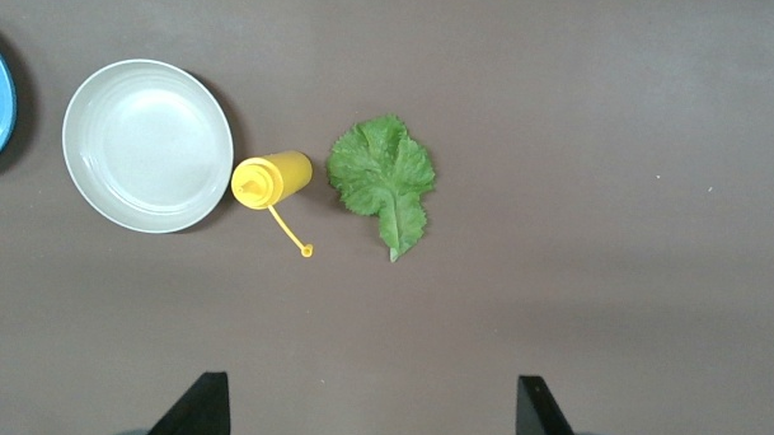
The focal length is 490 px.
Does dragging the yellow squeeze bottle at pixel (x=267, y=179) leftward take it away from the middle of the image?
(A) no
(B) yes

B

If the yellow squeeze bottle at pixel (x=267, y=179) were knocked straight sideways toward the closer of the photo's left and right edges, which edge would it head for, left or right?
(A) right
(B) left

B

